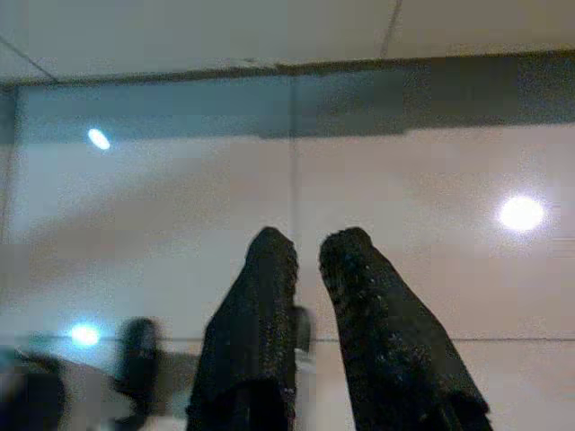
Q: From this vantage point, how far off is pixel 293,87, in cm?
A: 67.9cm
Q: From this vantage point, how far off is pixel 362,245, in cm?
A: 8.7cm
Q: From this vantage point, how far off is pixel 58,68, in cm?
A: 62.5cm
Q: From this vantage point, how far off is pixel 262,70, in cm?
A: 68.5cm
Q: From this vantage point, how far off is pixel 331,263, in cm?
A: 9.3cm
